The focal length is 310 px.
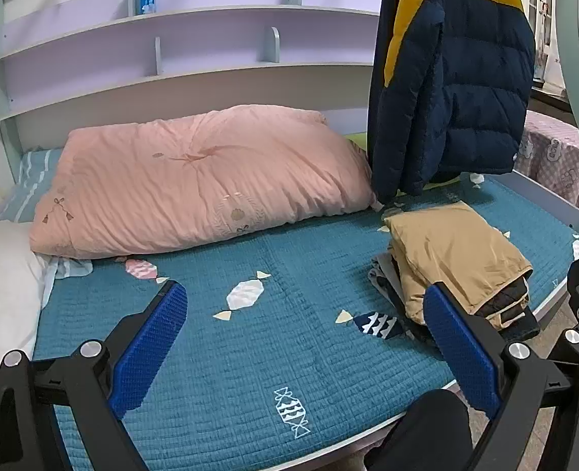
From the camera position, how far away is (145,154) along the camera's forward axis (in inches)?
30.54

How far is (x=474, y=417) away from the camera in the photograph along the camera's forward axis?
766mm

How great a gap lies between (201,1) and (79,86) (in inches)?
23.02

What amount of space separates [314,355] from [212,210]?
1.375ft

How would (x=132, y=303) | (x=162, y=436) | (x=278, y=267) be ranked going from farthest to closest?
(x=278, y=267) > (x=132, y=303) > (x=162, y=436)

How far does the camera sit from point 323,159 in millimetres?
815

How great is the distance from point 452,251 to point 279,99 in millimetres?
991

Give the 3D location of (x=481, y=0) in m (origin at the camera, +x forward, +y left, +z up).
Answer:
(0.526, -0.506, 0.603)

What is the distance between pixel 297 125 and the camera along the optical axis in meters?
0.914

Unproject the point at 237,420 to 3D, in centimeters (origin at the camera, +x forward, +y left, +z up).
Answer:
(44.4, 8.7, -30.7)

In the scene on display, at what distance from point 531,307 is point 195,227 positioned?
2.812 feet

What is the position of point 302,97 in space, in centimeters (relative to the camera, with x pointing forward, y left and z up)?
(126.3, -5.2, 59.8)

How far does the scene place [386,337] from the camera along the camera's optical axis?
1.891 ft

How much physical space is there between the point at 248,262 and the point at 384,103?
50.6 centimetres

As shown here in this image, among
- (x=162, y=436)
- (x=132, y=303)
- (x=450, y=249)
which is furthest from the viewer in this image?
(x=132, y=303)

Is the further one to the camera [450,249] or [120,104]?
[120,104]

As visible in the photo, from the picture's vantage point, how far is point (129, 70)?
3.152ft

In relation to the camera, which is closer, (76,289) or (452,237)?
(452,237)

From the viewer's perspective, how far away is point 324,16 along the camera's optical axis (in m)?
1.085

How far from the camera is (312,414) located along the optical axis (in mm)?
456

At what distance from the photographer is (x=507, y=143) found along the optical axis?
76.7 cm

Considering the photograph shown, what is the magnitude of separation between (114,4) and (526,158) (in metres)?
1.695

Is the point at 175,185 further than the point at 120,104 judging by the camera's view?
No
